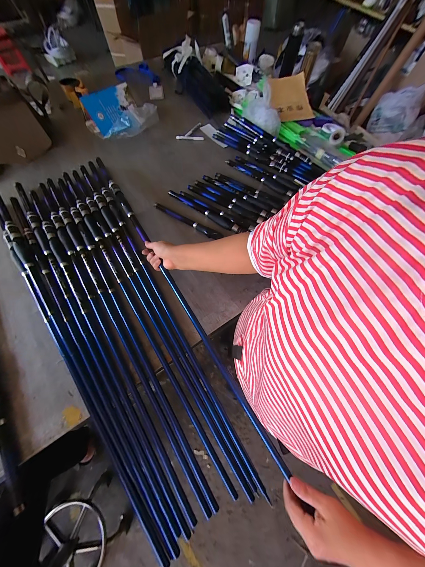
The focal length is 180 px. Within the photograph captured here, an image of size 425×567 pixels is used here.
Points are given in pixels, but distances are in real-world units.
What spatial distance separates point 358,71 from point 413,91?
1.675 feet

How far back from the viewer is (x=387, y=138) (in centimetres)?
174.2

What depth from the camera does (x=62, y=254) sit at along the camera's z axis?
0.546 metres

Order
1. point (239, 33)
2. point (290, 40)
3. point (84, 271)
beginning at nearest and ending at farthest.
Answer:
point (84, 271) → point (290, 40) → point (239, 33)

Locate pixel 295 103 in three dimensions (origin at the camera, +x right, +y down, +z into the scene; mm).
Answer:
(388, -837, 853)

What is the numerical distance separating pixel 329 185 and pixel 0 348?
0.765 metres

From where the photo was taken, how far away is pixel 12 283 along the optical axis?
1.765 feet

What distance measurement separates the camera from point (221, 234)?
1.962 feet

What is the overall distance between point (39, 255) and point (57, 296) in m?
0.149

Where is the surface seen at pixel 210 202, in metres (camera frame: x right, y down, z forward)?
(-0.007, -0.291, 0.662)

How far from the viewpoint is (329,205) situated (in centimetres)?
20.2

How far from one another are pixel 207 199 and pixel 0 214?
25.81 inches

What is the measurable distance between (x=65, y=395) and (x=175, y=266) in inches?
15.77

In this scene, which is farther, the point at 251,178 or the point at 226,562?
the point at 226,562

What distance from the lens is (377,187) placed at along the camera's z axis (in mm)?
167

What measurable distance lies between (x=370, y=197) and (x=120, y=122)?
959 millimetres

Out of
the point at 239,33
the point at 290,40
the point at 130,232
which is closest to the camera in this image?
the point at 130,232

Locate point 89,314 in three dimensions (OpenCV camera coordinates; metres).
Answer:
(-0.333, 0.083, 0.494)

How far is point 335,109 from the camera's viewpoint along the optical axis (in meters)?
1.906

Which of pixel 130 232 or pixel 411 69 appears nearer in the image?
pixel 130 232

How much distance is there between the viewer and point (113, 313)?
0.499 m

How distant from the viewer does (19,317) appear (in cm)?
50.3

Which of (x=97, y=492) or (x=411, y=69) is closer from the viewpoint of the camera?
(x=97, y=492)
